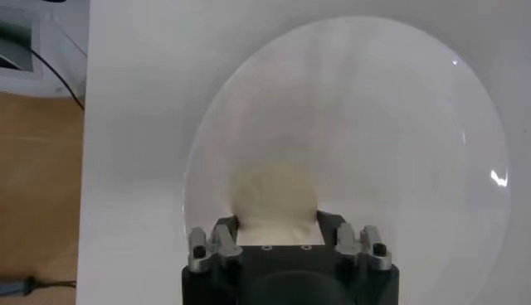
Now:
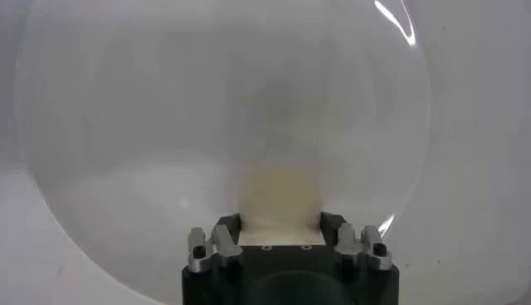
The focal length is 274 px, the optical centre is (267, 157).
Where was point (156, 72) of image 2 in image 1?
[283, 156]
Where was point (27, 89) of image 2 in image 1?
[195, 165]
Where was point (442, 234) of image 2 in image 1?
out of view
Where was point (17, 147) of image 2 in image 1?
[169, 202]
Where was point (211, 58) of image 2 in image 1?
[327, 148]
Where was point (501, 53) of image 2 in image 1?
out of view
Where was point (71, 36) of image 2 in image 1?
[231, 126]
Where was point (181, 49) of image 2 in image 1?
[305, 139]
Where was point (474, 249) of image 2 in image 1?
out of view
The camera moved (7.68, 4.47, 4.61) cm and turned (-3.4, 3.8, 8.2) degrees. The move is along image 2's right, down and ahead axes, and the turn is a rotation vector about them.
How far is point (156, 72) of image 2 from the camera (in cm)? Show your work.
Same point in image 1: (283, 156)
Lens distortion: small
Corrected for the turn = (283, 156) rotated by (3.4, -3.8, -8.2) degrees = (263, 139)
Parallax in x = 263 - 156 = 107 px
Pixels from centre = 263 - 267 = -4 px
Depth = (focal length * move right - pixels from centre * move ahead) / parallax = (274 * 7.68 - (-4) * 4.61) / 107 = (2104.32 - (-18.44)) / 107 = 2122.76 / 107 = 19.8 cm
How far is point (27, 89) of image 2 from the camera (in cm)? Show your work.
Same point in image 1: (195, 165)
Lens distortion: small
Corrected for the turn = (195, 165) rotated by (3.4, -3.8, -8.2) degrees = (176, 160)
Parallax in x = 176 - 27 = 149 px
Pixels from centre = 176 - 267 = -91 px
Depth = (focal length * move right - pixels from centre * move ahead) / parallax = (274 * 7.68 - (-91) * 4.61) / 149 = (2104.32 - (-419.51)) / 149 = 2523.83 / 149 = 16.9 cm
